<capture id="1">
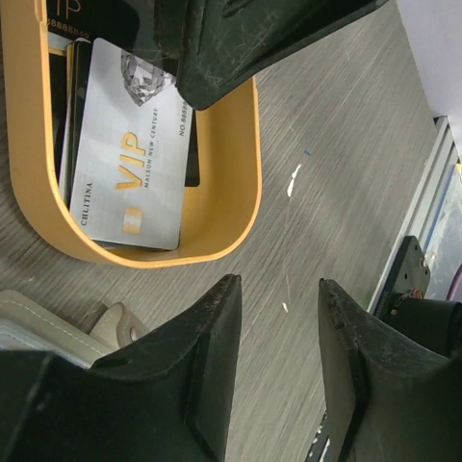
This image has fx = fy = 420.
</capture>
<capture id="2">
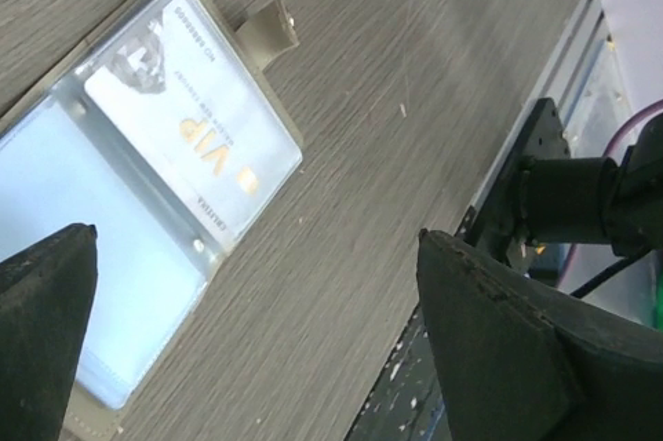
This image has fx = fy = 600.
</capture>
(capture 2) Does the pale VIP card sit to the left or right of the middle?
left

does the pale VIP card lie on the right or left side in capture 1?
left

